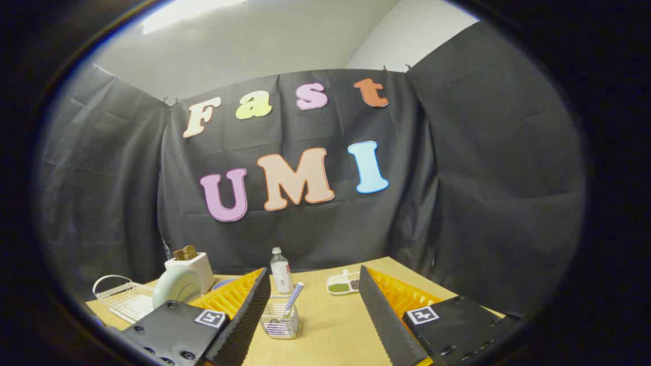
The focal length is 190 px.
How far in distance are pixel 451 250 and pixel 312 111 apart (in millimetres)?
1198

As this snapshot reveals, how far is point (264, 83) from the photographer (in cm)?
111.1

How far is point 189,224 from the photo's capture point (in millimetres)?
864

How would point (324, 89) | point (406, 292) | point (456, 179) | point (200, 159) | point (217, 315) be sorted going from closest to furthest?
point (217, 315), point (406, 292), point (456, 179), point (200, 159), point (324, 89)

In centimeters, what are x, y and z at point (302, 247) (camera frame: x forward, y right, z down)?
(88.8, -11.3, 37.2)

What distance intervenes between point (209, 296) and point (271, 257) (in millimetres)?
910

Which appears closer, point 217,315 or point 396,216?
point 217,315

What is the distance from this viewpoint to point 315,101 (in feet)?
3.531

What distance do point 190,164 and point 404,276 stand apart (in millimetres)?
1304

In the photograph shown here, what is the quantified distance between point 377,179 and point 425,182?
268mm

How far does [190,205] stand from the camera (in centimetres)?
88.7

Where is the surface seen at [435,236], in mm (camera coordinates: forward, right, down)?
(834, 590, 309)

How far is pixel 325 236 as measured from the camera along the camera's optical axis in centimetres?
89.1

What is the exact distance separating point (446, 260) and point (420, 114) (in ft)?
3.242

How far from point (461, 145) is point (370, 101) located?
0.630 metres

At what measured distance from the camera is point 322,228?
2.953 ft

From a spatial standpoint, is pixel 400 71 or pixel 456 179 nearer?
pixel 456 179

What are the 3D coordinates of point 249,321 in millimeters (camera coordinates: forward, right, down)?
(70, -42, 89)

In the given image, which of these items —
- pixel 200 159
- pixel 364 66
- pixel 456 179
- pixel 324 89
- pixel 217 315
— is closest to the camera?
pixel 217 315

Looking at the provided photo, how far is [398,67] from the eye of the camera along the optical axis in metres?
1.140

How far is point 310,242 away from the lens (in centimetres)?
89.0

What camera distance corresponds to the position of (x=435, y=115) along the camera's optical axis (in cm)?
90.0

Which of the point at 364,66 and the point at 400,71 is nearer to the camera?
the point at 400,71
